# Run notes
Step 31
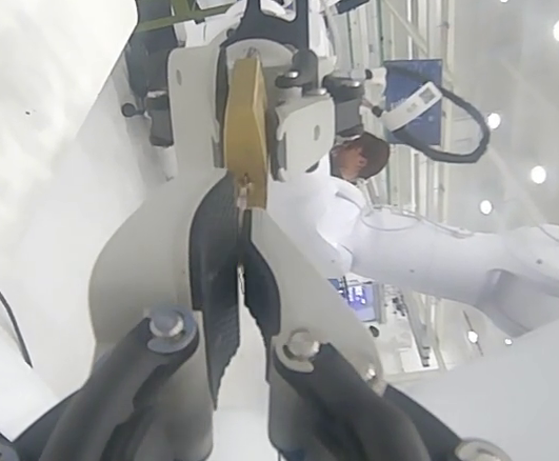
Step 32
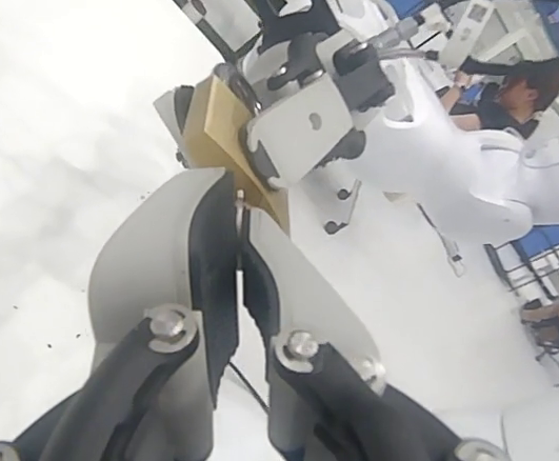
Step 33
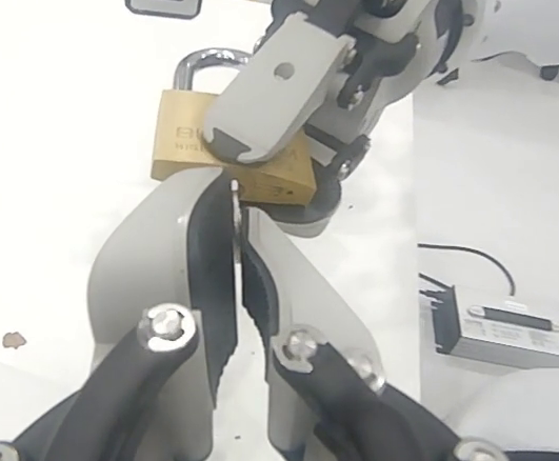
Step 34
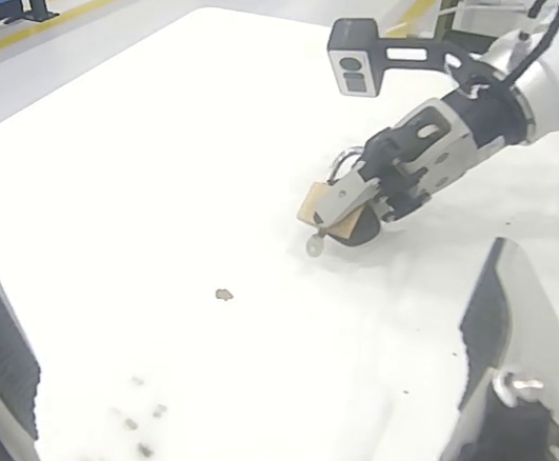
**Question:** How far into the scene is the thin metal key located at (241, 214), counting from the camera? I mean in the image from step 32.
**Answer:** 5.2 inches.

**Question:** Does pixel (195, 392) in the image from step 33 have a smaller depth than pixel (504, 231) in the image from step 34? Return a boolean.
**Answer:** True

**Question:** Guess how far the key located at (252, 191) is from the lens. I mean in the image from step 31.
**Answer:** 5.6 inches.

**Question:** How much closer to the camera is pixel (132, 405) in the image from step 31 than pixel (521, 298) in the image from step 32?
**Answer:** 195.0 inches.

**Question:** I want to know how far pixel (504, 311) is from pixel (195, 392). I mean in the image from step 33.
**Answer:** 43.0 inches.

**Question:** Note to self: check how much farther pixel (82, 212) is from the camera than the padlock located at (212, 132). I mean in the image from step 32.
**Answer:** 8.5 inches.

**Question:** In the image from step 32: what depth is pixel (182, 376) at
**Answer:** 3.6 inches.

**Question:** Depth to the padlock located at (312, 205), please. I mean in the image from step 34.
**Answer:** 15.2 inches.

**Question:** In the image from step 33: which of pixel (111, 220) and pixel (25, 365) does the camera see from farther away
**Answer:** Pixel (111, 220).

